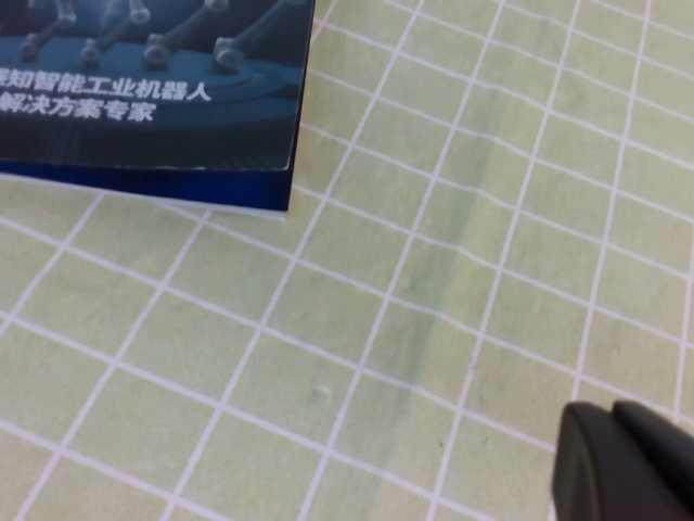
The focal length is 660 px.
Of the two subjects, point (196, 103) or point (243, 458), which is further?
point (196, 103)

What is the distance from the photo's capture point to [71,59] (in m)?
0.34

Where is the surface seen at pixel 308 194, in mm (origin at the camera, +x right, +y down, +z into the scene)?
(-19, -42, 340)

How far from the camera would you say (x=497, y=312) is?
12.80 inches

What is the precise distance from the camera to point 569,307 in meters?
0.33

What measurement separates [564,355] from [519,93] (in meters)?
0.17

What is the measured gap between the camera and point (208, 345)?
11.53 inches

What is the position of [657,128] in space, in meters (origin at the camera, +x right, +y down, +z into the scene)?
(0.191, -0.089, 0.406)

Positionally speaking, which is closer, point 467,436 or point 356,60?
point 467,436

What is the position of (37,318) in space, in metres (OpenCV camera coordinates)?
(-0.132, 0.019, 0.286)

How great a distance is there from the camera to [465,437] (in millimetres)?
293

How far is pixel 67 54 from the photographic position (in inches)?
13.49

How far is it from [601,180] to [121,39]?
0.902ft

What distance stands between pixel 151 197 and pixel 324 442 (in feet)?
0.48

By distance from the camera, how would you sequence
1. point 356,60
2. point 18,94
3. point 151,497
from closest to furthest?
1. point 151,497
2. point 18,94
3. point 356,60

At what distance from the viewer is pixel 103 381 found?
0.913ft

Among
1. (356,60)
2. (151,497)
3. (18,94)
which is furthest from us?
(356,60)

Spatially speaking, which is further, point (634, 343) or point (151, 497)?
point (634, 343)

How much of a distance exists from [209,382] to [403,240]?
12.1cm

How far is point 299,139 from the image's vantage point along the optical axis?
0.36 meters

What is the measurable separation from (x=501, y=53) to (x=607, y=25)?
3.48 inches

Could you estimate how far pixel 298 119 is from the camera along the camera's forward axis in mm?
347

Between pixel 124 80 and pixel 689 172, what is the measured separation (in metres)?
0.32
